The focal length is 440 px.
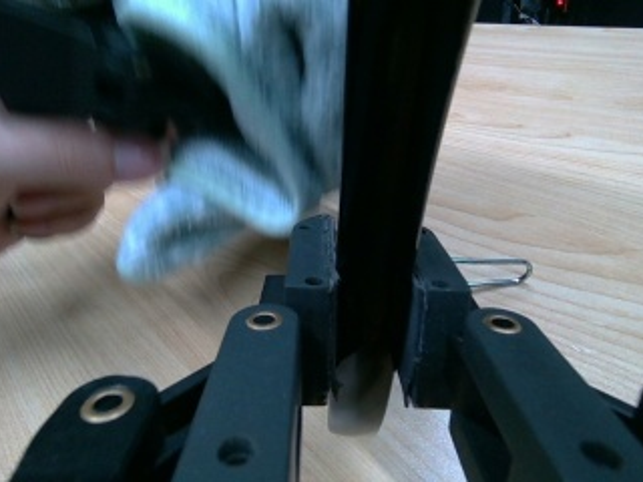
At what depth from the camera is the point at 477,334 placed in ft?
0.23

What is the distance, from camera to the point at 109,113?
0.457ft

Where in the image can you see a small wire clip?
[497, 274]

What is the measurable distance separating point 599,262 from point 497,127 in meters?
0.15

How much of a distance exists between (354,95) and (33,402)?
0.21 metres

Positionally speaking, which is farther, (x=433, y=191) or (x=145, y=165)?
(x=433, y=191)

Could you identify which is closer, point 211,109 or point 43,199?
point 211,109

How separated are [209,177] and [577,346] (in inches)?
6.01

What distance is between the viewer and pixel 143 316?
22.4 cm

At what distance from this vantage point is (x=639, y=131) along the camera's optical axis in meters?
0.28

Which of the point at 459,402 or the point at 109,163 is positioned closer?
the point at 459,402

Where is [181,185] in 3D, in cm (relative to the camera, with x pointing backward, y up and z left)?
(-15.9, 2.0, 5.1)

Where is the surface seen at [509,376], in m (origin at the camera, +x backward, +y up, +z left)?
(-0.061, -0.019, -0.026)

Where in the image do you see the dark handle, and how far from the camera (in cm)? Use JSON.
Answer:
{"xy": [378, 181], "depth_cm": 7.2}

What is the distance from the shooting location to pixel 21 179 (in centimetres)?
15.3

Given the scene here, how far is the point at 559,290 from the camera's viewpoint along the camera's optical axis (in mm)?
190

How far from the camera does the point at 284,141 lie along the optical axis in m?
0.14

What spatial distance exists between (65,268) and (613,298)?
297mm

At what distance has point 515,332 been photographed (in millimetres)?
71
